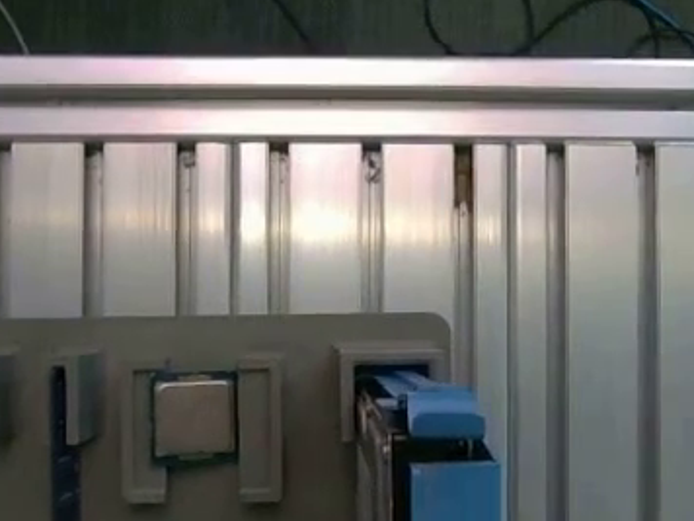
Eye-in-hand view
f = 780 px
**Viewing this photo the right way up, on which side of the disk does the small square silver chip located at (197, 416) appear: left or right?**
left

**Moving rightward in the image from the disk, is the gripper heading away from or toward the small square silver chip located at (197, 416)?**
away from

